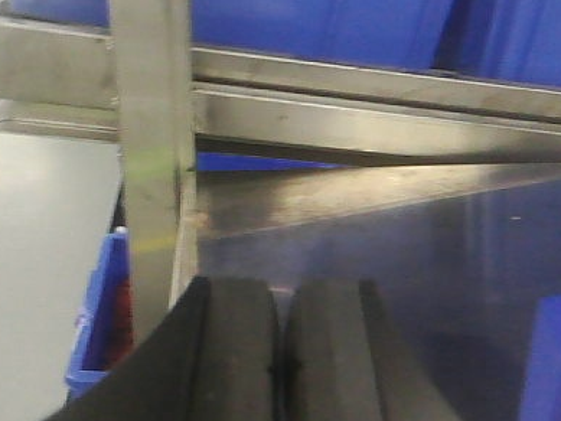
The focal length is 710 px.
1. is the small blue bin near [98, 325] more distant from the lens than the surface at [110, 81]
Yes
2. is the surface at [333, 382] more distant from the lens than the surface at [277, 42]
No
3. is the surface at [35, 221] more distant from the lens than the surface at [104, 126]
Yes
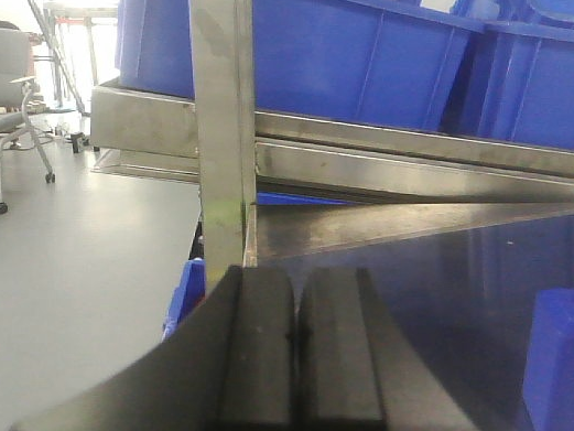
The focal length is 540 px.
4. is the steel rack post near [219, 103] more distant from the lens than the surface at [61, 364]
No
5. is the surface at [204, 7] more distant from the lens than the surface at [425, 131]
No
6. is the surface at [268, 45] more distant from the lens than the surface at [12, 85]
No
